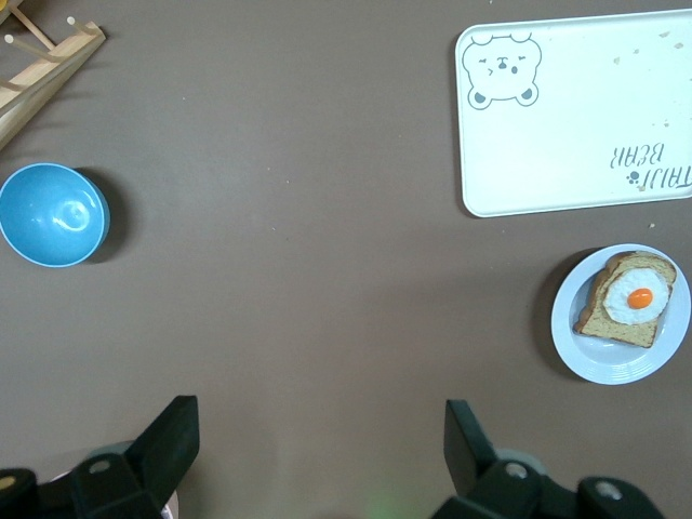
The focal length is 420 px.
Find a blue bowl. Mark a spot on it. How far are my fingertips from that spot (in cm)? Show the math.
Where the fingertips would meet: at (323, 422), depth ≈ 16.4 cm
Blue bowl: at (53, 214), depth ≈ 57.3 cm
Forward = object depth − fingertip depth = 57.3 − 16.4 = 40.9 cm
Right of the fingertips ≈ -39.8 cm
Down from the fingertips ≈ -13.1 cm
Straight-line distance = √(forward² + right² + down²) = √(40.9² + (-39.8)² + (-13.1)²) = 58.6 cm
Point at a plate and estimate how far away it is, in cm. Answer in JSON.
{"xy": [584, 358], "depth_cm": 64.4}
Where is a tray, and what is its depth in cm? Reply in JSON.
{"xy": [573, 120], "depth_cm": 61.2}
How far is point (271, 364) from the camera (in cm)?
64.2
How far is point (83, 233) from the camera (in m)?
0.581
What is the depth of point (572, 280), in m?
0.619
